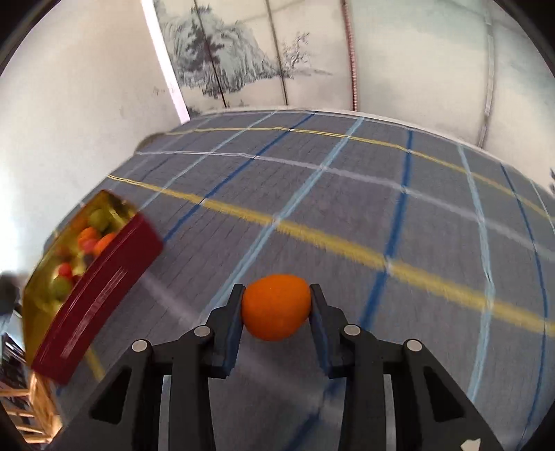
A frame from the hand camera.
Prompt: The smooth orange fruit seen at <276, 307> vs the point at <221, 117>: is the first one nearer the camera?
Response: Yep.

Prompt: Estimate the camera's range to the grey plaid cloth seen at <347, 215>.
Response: Its depth is about 19.1 centimeters.

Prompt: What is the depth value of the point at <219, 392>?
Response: 10.6 centimeters, roughly.

